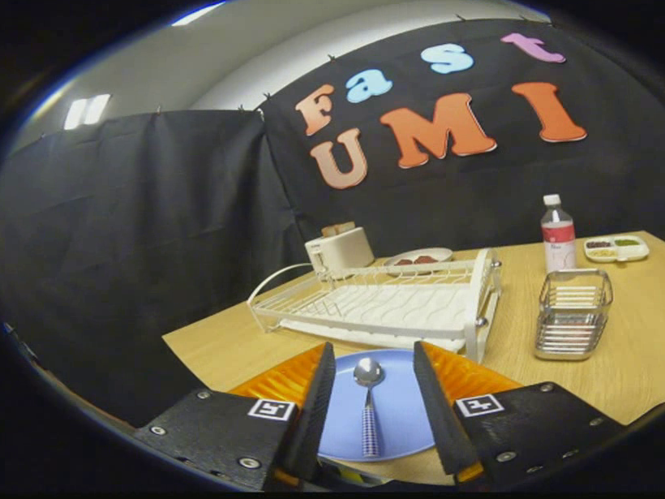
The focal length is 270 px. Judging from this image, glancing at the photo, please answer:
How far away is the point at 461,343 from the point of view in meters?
0.242

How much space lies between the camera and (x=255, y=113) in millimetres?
1142

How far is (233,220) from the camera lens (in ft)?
3.555

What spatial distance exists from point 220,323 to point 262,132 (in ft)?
3.325

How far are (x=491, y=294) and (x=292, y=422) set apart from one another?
407 millimetres

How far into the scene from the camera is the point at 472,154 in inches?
24.80

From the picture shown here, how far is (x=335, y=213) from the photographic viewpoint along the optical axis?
3.410 feet

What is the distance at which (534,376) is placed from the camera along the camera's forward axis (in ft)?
0.579

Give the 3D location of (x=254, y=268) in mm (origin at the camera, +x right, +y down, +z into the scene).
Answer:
(-348, 96, 1138)

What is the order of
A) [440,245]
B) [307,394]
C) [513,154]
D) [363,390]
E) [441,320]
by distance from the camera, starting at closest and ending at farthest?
[307,394], [363,390], [441,320], [513,154], [440,245]

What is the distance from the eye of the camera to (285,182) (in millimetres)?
1179

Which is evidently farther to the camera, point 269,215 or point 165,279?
point 269,215

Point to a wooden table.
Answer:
(654, 341)

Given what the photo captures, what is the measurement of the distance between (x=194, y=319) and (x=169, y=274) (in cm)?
22.9

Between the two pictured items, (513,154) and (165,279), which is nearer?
(513,154)

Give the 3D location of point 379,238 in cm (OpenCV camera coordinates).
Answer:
(16.8, -4.7, 93.1)

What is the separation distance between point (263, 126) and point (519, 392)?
55.25 inches

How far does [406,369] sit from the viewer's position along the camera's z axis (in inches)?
10.87
